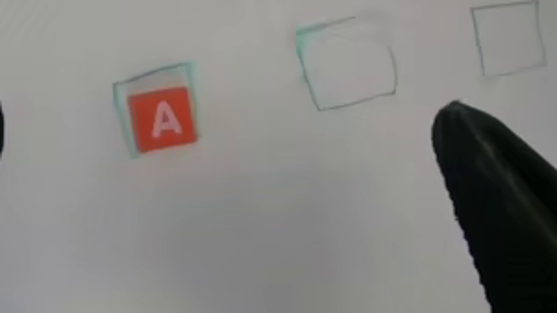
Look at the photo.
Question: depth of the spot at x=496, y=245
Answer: Seen from the camera, the spot at x=496, y=245 lies at a depth of 10.6 cm.

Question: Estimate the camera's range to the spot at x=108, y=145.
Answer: The estimated depth of the spot at x=108, y=145 from the camera is 30.5 cm.

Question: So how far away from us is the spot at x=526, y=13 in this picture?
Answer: Seen from the camera, the spot at x=526, y=13 lies at a depth of 41.5 cm.

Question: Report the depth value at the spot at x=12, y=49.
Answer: Judging by eye, the spot at x=12, y=49 is 28.0 cm from the camera.

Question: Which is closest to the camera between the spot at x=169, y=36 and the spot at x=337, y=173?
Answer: Between the spot at x=169, y=36 and the spot at x=337, y=173, the lens is nearest to the spot at x=169, y=36.

